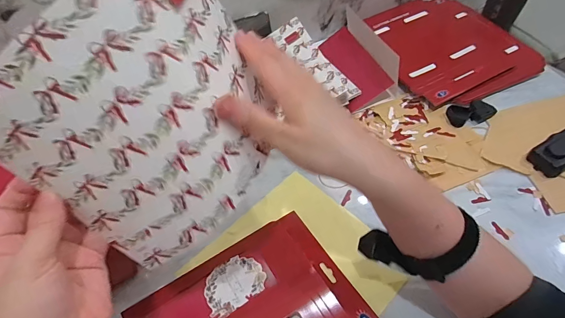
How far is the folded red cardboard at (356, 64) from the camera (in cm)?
60.4
